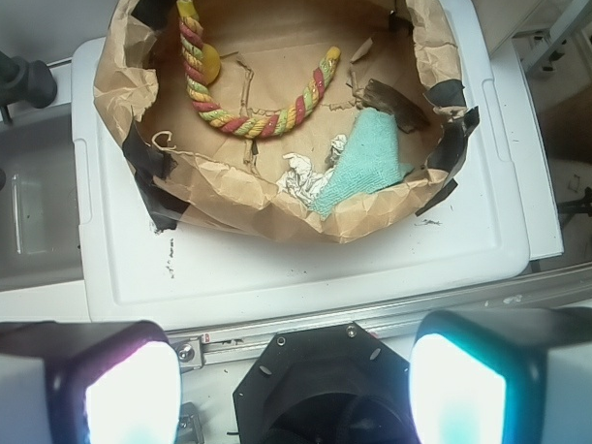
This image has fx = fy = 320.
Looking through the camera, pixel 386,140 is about 0.269 meters away.
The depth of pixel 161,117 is 0.298 meters.
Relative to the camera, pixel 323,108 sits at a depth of 0.304 meters.
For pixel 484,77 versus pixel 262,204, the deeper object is pixel 484,77.
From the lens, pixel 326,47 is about 0.308 meters away.
